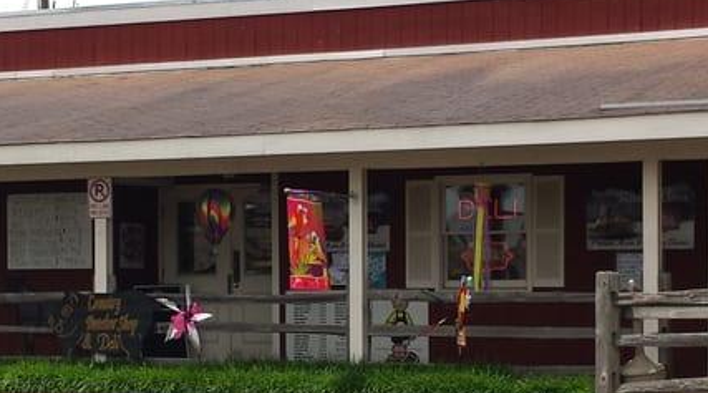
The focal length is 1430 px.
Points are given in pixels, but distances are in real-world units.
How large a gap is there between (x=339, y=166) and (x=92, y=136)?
94.2 inches

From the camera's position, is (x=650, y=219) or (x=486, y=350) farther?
(x=486, y=350)

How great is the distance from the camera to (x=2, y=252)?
54.9 ft

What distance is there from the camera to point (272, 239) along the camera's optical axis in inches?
627

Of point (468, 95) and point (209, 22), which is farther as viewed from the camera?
point (209, 22)

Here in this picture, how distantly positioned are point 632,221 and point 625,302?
2858 millimetres

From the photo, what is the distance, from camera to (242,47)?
57.7 feet

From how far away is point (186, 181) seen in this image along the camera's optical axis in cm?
1663

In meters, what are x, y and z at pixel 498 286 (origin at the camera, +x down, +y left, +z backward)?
(0.92, -1.48, -14.65)

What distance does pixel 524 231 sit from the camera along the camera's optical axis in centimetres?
1457

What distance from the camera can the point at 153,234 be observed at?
54.9 feet

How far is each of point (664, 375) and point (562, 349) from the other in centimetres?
295

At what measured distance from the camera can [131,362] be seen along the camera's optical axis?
1419 centimetres

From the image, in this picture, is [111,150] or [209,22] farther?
[209,22]

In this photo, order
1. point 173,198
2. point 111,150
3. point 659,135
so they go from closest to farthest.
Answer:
point 659,135 → point 111,150 → point 173,198

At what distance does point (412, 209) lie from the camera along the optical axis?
49.3ft

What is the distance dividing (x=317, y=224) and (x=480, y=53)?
171 inches

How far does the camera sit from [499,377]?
12.3 m

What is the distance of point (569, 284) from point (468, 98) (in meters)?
2.42

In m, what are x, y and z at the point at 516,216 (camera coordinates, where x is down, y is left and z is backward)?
(0.20, -1.66, -14.57)

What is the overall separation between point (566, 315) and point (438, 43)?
3908 mm

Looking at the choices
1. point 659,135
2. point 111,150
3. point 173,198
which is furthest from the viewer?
point 173,198

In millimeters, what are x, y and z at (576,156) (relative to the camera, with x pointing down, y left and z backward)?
(-349, -1947, -12488)
